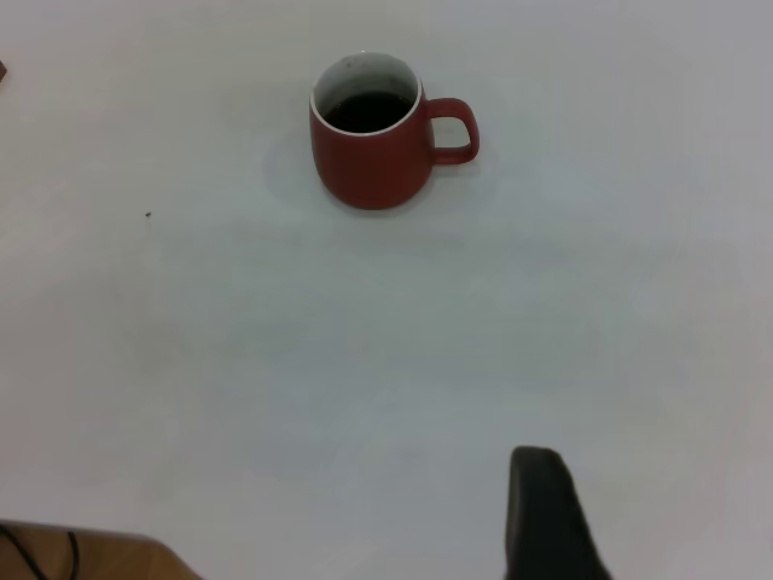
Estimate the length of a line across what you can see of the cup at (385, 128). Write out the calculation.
Physical span: about 11.1 cm
Edge pixels: (342, 60), (422, 186)
Span in pixels = sqrt((422 - 342)^2 + (186 - 60)^2) = 149 px
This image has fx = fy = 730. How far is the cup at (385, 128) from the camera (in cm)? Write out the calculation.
Depth = focal length * physical span / span in pixels = 730 * 11.1 / 149 = 54.4 cm
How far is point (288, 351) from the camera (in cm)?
52.2
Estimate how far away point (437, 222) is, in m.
0.566
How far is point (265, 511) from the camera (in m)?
0.469
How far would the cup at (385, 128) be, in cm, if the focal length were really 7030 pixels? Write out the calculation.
Depth = focal length * physical span / span in pixels = 7030 * 11.1 / 149 = 523.7 cm
